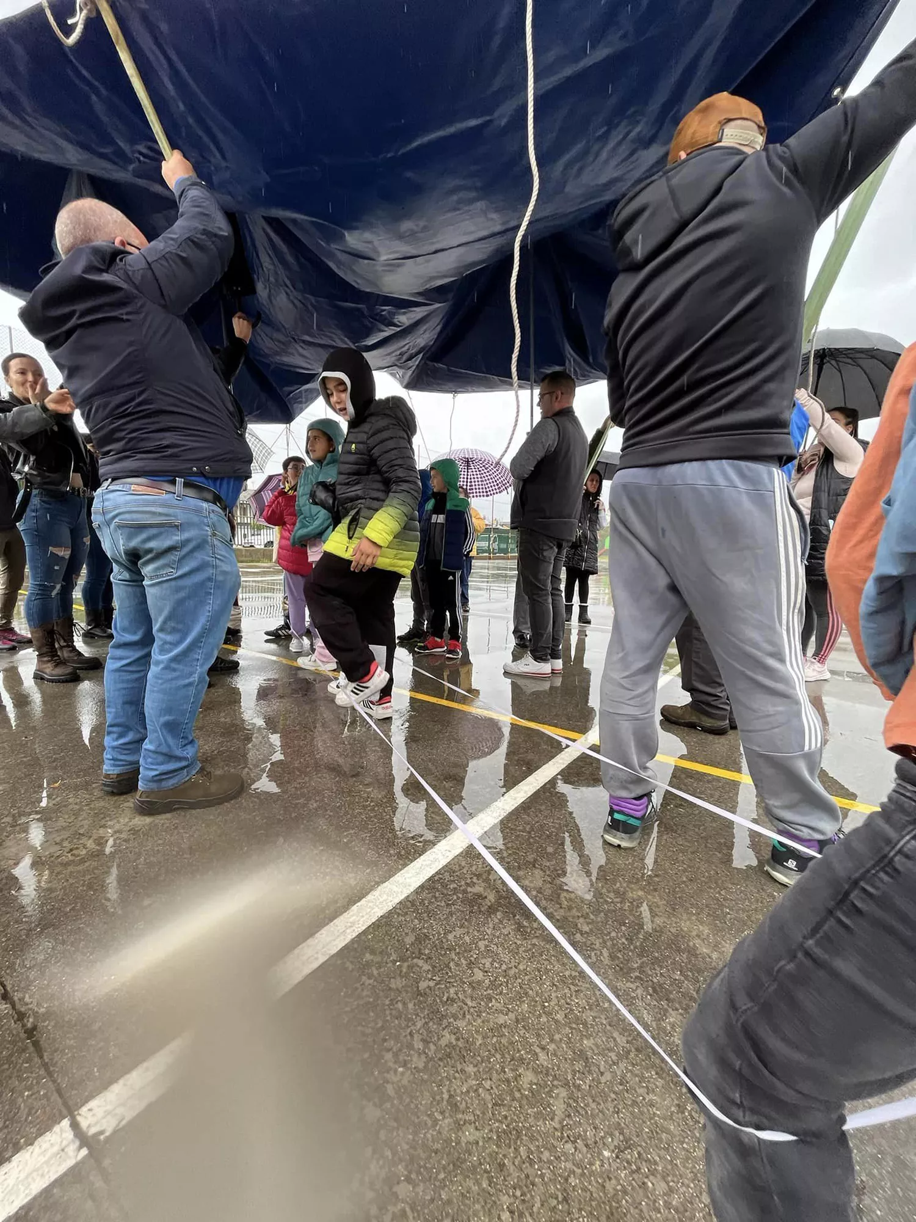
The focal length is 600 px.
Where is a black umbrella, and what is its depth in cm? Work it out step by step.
Position in the image: (851, 369)
Edges: (799, 376), (899, 358)
Size in pixels = sqrt((899 - 799)^2 + (376 - 358)^2) = 102 px
Physical size: about 57.7 cm
Distance from the camera = focal length * physical size / size in pixels = 600 * 57.7 / 102 = 339.4 cm
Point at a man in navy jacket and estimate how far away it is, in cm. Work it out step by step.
Position in the image: (151, 469)
Edges: (166, 161), (176, 806)
Size in pixels = sqrt((176 - 166)^2 + (806 - 161)^2) = 645 px
Physical size: about 175.0 cm
Distance from the camera = focal length * physical size / size in pixels = 600 * 175.0 / 645 = 162.8 cm
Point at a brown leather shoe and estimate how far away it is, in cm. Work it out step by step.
Position in the image: (190, 793)
Edges: (133, 805), (243, 781)
Size in pixels = sqrt((243 - 133)^2 + (805 - 781)^2) = 113 px
Physical size: about 31.7 cm
Distance from the camera = focal length * physical size / size in pixels = 600 * 31.7 / 113 = 168.3 cm
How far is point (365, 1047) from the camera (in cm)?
103.0
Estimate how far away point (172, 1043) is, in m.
1.036
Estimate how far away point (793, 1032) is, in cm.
70.3
